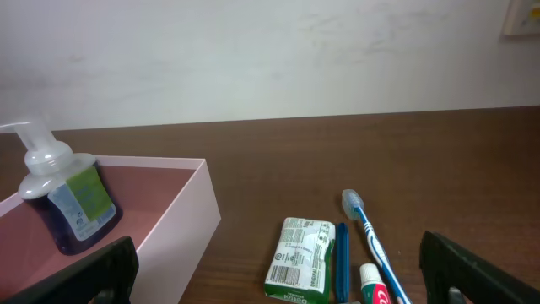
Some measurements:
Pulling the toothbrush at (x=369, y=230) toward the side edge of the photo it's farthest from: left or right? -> left
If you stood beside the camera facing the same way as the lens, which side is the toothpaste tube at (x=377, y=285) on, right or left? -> right
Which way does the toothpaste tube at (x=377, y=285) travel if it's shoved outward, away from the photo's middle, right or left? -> right
